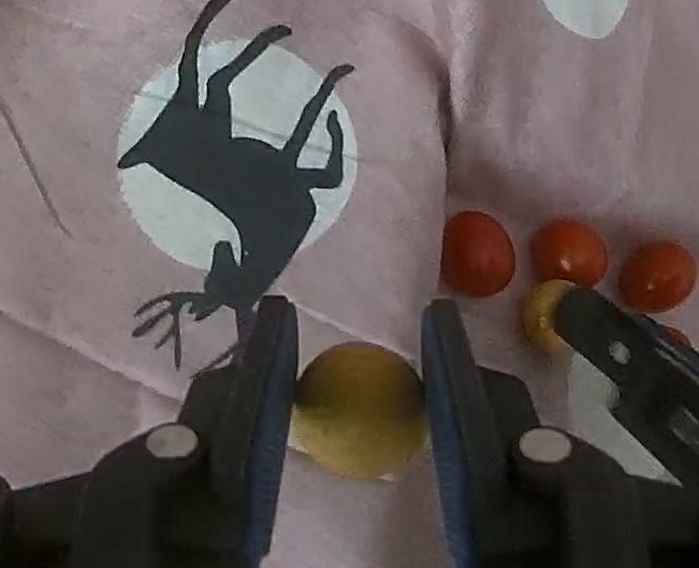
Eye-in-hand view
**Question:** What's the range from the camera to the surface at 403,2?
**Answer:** 19.9 centimetres.

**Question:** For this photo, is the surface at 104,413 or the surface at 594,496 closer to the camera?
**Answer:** The surface at 594,496.

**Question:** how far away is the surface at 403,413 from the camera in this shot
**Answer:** 12.3 centimetres.

